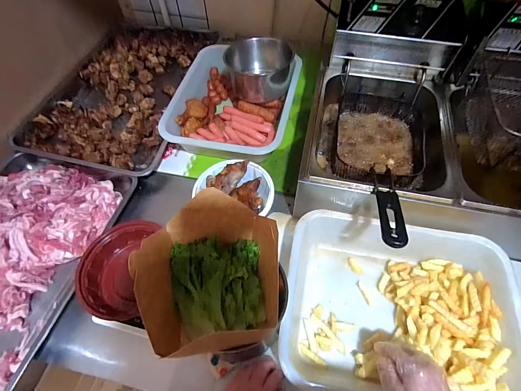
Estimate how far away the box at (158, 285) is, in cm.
40.5
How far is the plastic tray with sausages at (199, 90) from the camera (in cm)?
77.4
